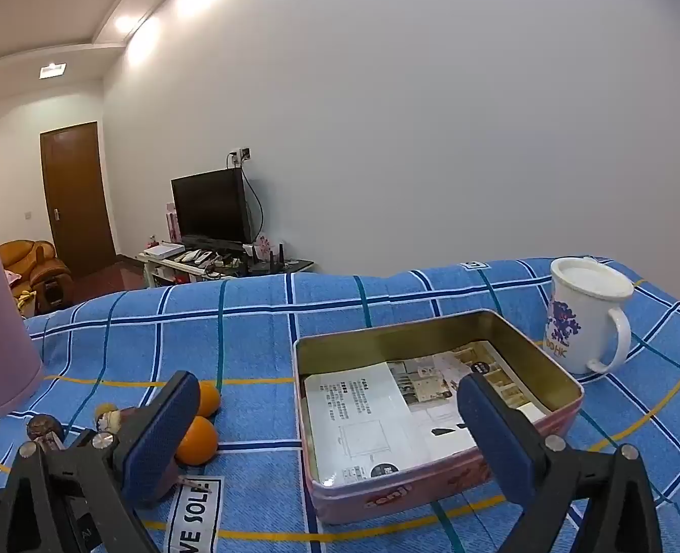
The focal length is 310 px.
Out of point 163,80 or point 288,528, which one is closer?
point 288,528

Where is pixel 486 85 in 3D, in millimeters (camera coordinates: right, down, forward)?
(563, -729, 929)

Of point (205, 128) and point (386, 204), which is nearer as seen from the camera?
point (386, 204)

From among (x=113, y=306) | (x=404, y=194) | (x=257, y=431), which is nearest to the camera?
(x=257, y=431)

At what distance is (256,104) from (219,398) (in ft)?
5.699

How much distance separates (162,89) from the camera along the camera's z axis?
2.007 metres

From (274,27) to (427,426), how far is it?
1913 mm

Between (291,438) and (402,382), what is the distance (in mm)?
112

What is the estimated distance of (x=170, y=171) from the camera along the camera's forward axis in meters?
2.230

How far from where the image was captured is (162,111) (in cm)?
208.5

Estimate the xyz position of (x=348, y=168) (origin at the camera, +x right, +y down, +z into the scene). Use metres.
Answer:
(0.043, -0.501, 1.384)

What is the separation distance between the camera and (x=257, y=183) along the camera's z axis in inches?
67.61

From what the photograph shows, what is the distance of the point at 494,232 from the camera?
111.4cm

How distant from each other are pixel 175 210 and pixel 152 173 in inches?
28.76

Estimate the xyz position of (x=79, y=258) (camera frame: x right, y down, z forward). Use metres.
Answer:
(-3.494, -0.274, 3.110)

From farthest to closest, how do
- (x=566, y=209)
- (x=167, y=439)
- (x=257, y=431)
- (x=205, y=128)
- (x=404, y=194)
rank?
(x=205, y=128)
(x=404, y=194)
(x=566, y=209)
(x=257, y=431)
(x=167, y=439)

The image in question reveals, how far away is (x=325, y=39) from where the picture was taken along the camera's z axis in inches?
47.10

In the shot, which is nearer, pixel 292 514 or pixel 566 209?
pixel 292 514

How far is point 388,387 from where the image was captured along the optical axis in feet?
0.866

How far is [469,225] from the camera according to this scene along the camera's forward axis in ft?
3.816

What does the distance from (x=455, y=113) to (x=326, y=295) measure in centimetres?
107.1

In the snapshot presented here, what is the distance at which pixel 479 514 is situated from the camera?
13.8 cm

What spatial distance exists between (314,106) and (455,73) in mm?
699
